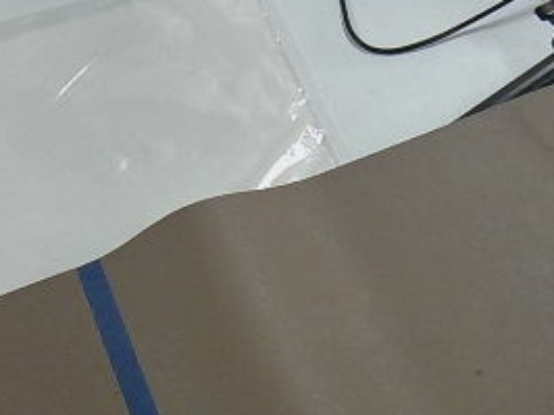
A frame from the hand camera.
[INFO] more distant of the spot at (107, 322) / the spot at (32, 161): The spot at (32, 161).
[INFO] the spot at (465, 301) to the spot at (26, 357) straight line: 7 in.
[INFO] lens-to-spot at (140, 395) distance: 15 in.
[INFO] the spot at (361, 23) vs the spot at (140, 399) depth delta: 11 in.
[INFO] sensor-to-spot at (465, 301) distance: 15 in.
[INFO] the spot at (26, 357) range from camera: 15 in.
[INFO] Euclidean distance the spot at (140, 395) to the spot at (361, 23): 14 in.
